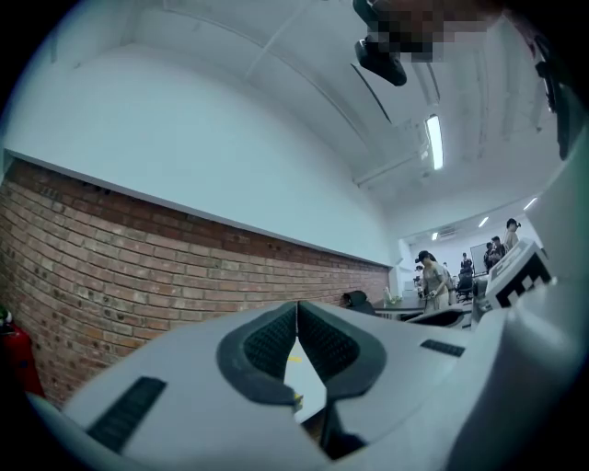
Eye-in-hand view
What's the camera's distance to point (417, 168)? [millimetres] 2106 millimetres
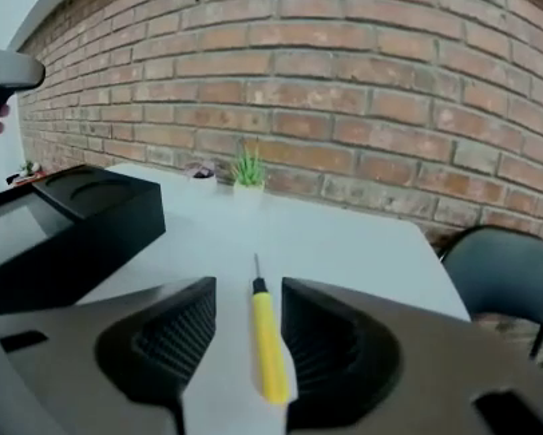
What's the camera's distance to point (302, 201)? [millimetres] 419 millimetres
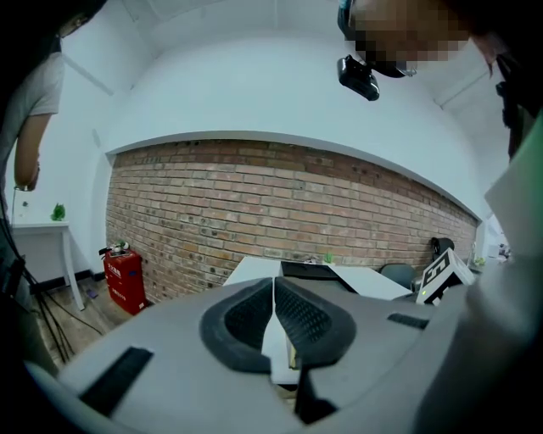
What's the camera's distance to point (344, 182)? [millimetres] 702 millimetres
